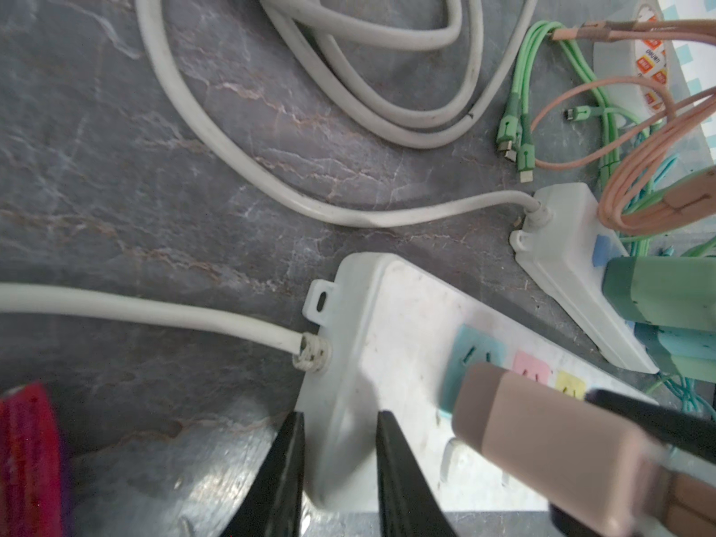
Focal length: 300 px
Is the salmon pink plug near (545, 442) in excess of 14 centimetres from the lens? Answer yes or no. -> no
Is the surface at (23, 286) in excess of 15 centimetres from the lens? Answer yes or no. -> no
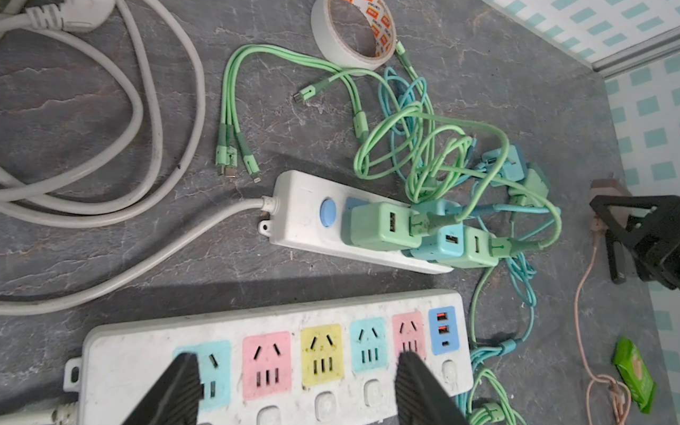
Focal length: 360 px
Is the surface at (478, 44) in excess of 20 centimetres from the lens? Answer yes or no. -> yes
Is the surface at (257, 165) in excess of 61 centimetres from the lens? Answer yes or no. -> no
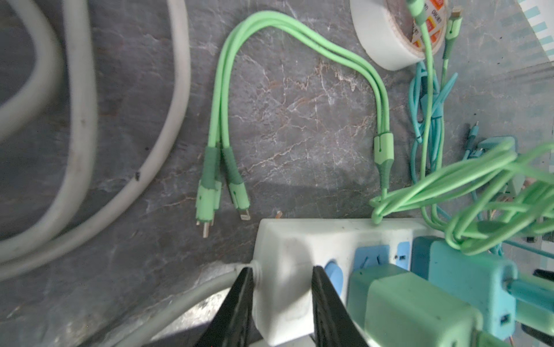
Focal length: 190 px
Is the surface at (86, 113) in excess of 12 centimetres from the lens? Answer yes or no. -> no
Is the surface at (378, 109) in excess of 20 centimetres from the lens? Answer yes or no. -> no
